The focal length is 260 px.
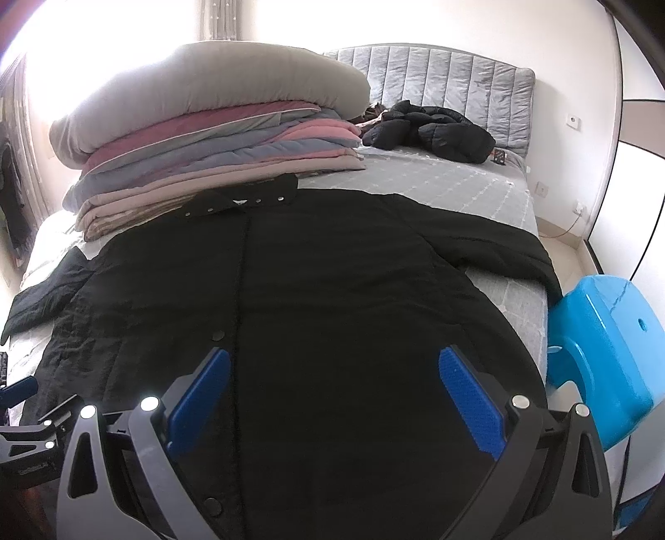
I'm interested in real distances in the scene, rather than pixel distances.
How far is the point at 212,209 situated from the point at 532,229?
0.734 m

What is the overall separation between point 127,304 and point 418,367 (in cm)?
36.8

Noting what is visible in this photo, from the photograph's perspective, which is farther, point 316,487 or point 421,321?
point 421,321

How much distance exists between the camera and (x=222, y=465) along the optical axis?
0.139 m

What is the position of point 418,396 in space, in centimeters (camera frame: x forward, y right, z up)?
(19.4, 7.2, -10.3)

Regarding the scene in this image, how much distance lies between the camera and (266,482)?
135 mm

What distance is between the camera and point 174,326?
0.830 ft

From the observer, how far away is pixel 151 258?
1.137ft

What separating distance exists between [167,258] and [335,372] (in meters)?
0.323

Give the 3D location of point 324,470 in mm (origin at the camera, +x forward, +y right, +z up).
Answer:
(146, -7, -141)

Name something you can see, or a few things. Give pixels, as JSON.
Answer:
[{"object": "bed", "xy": [457, 187]}]

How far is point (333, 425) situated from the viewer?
17.6 centimetres

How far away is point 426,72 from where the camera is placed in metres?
1.237

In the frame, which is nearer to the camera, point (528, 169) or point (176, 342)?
point (176, 342)

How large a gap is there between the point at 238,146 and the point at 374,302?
23.36 inches

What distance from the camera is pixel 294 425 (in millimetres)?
175

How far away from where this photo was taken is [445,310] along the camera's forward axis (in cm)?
27.1

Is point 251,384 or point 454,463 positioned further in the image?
point 251,384
